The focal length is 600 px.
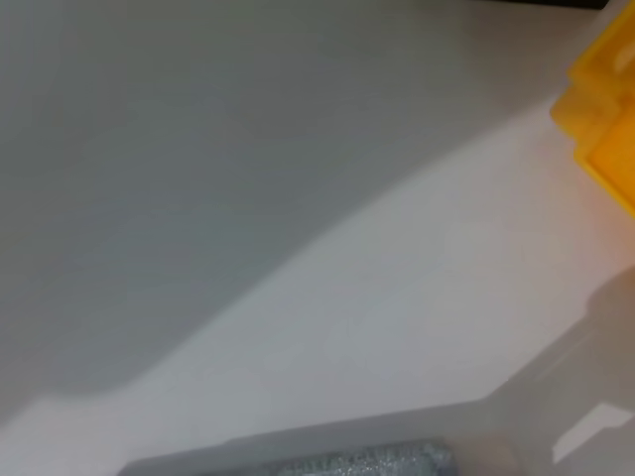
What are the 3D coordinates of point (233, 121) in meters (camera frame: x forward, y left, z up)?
(0.217, 0.033, 0.043)

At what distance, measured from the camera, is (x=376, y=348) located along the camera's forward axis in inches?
7.80

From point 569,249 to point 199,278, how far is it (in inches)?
4.93

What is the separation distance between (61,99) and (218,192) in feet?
0.225

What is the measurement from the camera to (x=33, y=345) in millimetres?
202

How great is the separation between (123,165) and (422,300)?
115 mm

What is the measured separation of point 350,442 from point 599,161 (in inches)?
4.45

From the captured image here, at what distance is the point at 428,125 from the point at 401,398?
0.312ft

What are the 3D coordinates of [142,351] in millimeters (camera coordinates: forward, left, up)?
(200, 60, -37)

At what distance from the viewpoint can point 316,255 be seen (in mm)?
205

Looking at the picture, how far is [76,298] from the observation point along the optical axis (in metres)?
0.204

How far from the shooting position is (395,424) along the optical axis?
0.633ft

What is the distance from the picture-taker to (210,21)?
22.6 centimetres

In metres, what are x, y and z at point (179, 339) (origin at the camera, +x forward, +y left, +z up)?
(0.201, 0.048, -0.033)

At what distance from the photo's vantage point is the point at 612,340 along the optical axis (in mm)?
197

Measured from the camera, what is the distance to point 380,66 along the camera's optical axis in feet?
0.724

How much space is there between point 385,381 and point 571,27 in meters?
0.145

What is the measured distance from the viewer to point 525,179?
21.0 cm
